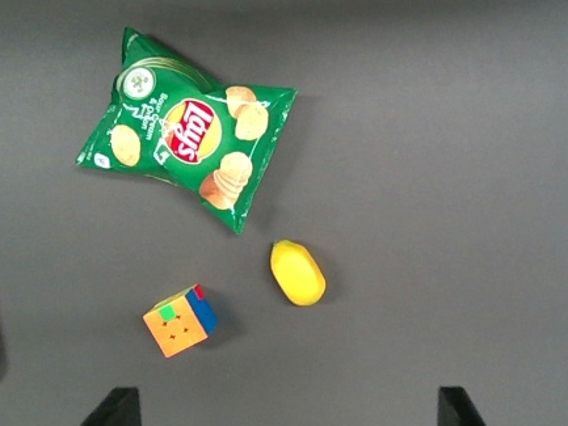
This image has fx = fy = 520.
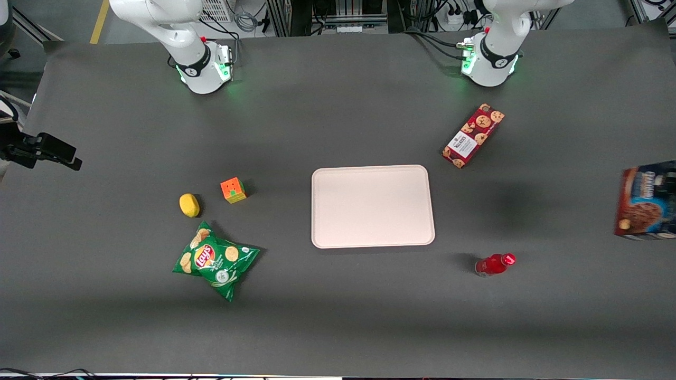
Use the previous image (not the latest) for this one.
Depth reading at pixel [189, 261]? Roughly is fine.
607 mm
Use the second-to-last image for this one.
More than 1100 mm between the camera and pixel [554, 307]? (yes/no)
no
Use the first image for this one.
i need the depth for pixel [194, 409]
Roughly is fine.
632 mm
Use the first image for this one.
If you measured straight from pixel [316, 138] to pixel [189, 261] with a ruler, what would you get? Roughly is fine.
203 mm
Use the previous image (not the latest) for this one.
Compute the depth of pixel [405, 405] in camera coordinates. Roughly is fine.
620 mm
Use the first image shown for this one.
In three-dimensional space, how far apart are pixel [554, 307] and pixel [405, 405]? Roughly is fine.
211 mm
